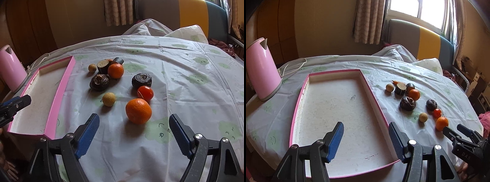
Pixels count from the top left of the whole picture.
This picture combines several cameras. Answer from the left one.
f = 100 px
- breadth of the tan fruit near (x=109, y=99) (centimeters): 2.8
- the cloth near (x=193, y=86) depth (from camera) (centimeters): 21.5
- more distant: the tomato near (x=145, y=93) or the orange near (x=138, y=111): tomato
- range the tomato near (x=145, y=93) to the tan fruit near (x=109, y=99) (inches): 2.6
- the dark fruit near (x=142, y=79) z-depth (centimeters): 21.1
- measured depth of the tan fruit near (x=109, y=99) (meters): 0.183
